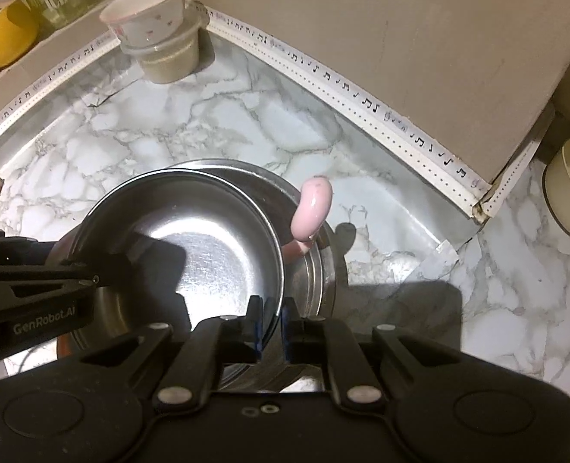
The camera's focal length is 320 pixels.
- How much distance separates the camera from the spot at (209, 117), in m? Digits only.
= 0.355
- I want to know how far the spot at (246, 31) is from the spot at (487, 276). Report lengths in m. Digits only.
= 0.374
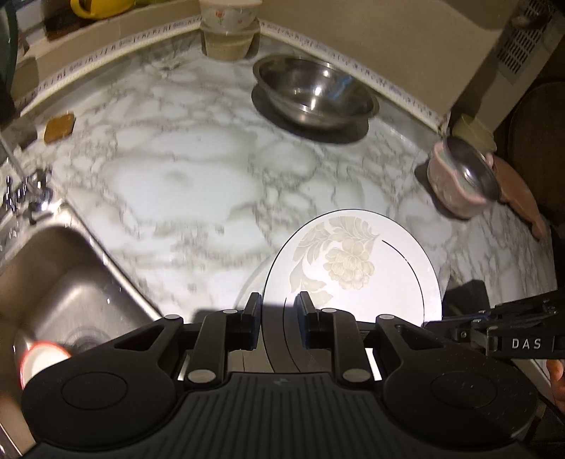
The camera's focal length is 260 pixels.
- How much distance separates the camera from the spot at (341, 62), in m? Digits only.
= 0.392
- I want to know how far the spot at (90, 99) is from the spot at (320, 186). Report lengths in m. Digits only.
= 0.401
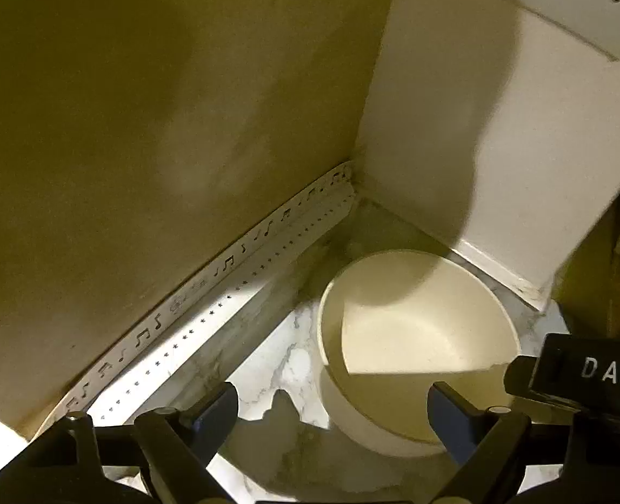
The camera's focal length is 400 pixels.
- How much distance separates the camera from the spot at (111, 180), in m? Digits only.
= 0.112
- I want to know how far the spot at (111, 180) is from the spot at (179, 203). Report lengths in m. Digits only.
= 0.037
